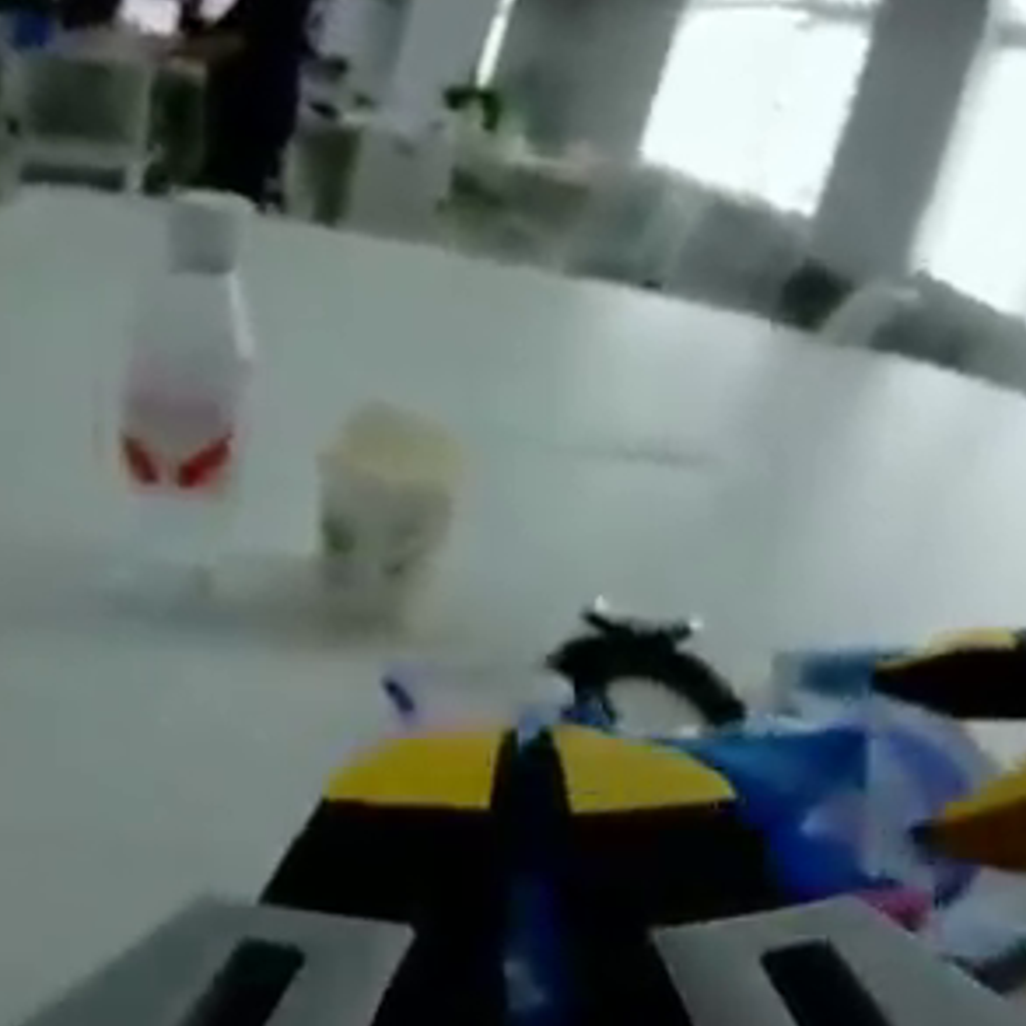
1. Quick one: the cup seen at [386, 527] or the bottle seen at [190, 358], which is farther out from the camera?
cup
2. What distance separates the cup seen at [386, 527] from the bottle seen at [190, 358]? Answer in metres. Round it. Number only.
0.11
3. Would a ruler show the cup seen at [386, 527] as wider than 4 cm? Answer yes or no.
Yes.
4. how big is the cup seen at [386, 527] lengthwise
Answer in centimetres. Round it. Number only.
10
